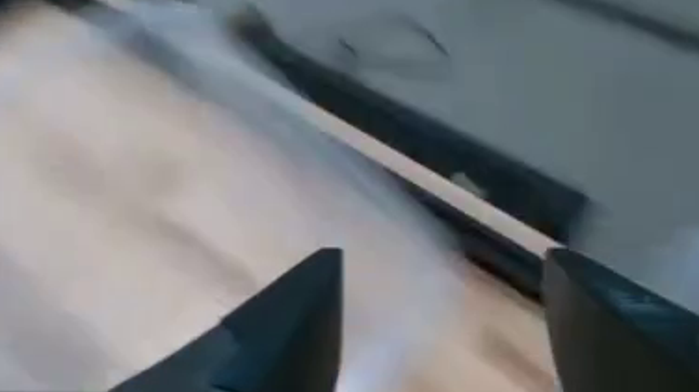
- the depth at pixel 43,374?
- 15.3 in
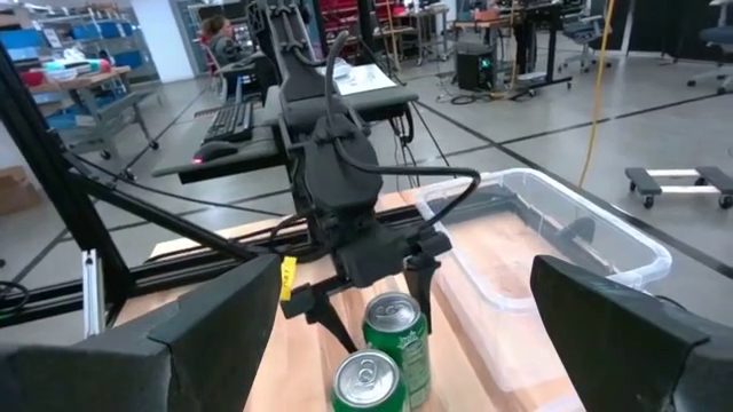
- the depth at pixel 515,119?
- 152.2 in
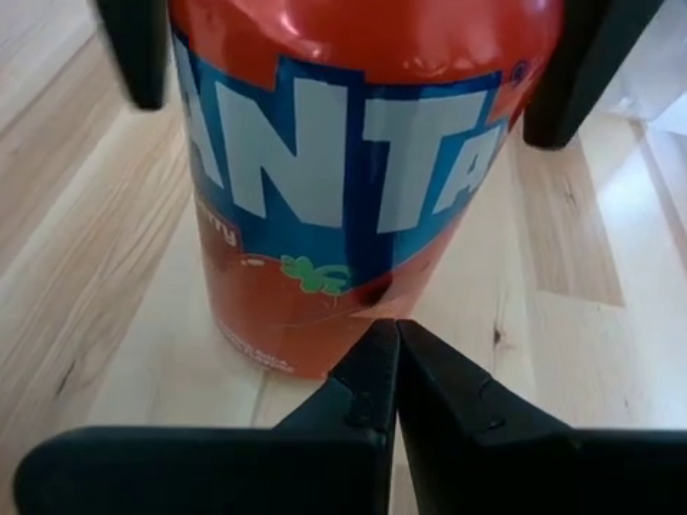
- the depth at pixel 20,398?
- 5.1 in
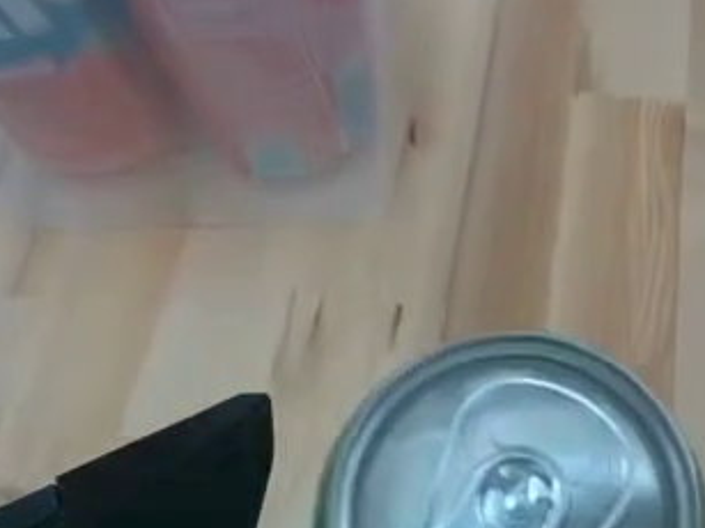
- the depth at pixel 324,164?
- 10.5 in
